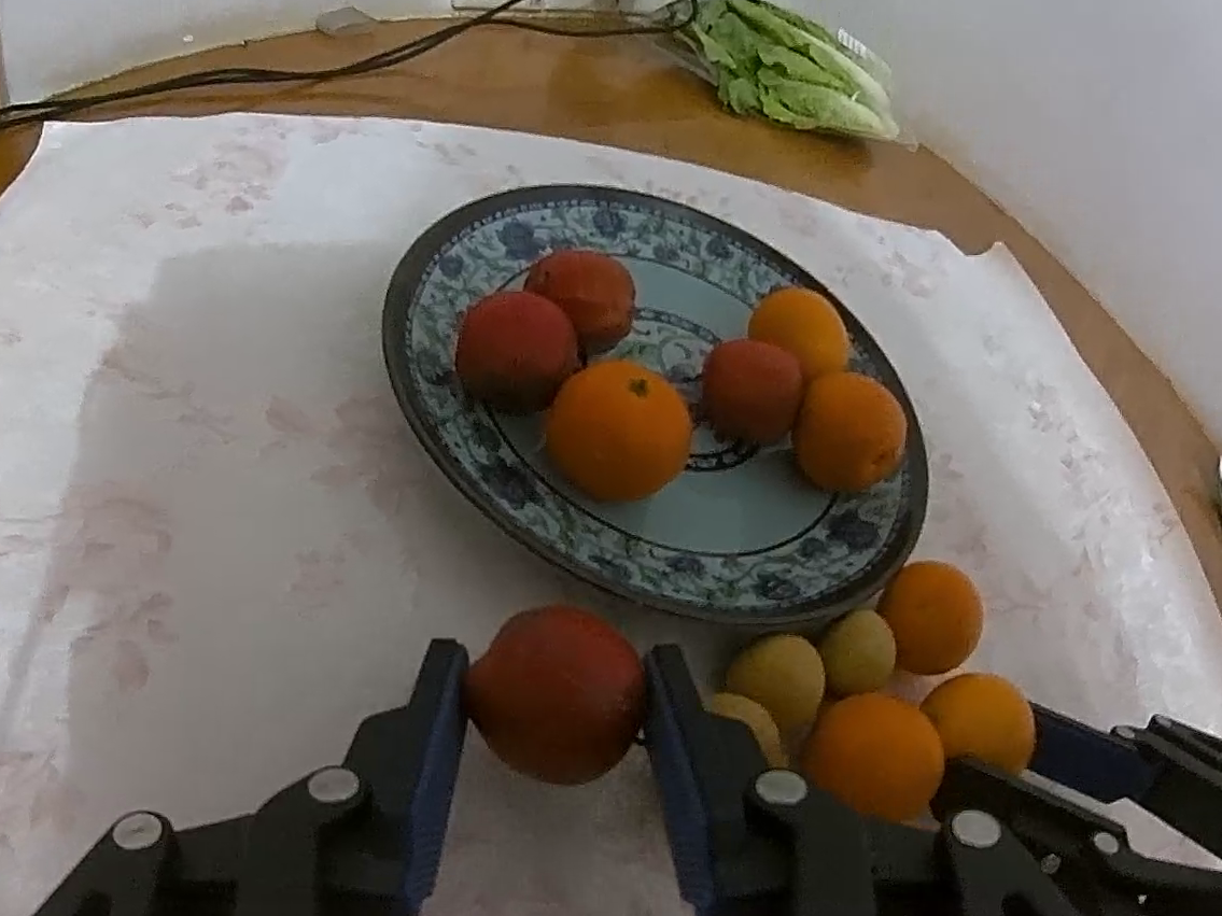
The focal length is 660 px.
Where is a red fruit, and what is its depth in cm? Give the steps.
Location: (555, 695)
Opposite edges: (492, 642), (628, 749)
Apparent size = sqrt((628 - 492)^2 + (749 - 642)^2) = 173 px
Physical size ≈ 3.0 cm
Depth = focal length * physical size / apparent size = 660 * 3.0 / 173 = 11.4 cm
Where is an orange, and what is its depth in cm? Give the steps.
Location: (620, 433)
Opposite edges: (567, 380), (669, 481)
Apparent size = sqrt((669 - 567)^2 + (481 - 380)^2) = 144 px
Physical size ≈ 3.4 cm
Depth = focal length * physical size / apparent size = 660 * 3.4 / 144 = 15.6 cm
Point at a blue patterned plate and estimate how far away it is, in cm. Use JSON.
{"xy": [740, 539], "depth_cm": 17.3}
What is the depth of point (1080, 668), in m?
0.186
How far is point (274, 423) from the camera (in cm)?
16.3
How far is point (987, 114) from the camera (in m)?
0.475
